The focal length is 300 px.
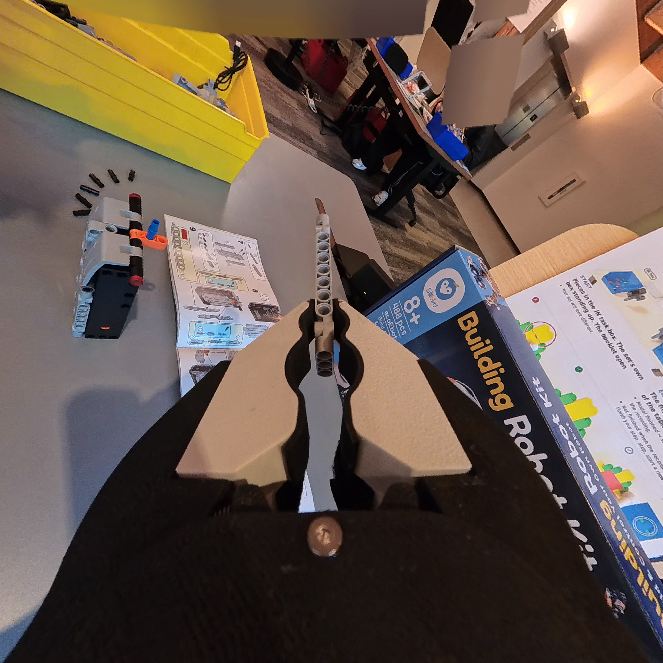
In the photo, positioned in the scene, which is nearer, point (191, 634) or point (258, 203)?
point (191, 634)

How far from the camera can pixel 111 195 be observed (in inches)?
13.09

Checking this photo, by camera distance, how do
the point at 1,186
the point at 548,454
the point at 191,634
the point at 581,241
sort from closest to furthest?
1. the point at 191,634
2. the point at 548,454
3. the point at 1,186
4. the point at 581,241

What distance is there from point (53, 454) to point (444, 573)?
0.279m

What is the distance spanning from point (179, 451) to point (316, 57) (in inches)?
161.91

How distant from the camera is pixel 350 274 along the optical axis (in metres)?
0.563

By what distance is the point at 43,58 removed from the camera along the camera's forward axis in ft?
0.949

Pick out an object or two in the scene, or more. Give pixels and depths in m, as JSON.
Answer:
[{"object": "counter", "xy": [31, 377], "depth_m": 0.224}, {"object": "gray holed beam", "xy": [323, 265], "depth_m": 0.148}]

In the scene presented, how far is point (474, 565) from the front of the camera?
0.047 metres

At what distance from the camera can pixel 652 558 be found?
0.953ft

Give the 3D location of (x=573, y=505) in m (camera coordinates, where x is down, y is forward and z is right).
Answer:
(0.122, 0.214, 0.170)

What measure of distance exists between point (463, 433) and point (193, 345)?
0.973 feet

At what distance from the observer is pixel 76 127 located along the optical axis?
0.342m

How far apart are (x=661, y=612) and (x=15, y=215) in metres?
0.576

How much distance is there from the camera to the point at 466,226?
4.744 m

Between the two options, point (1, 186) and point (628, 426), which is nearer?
point (1, 186)

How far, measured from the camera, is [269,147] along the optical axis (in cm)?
60.1

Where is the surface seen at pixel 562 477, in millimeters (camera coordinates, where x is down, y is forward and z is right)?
(106, 220, 167)
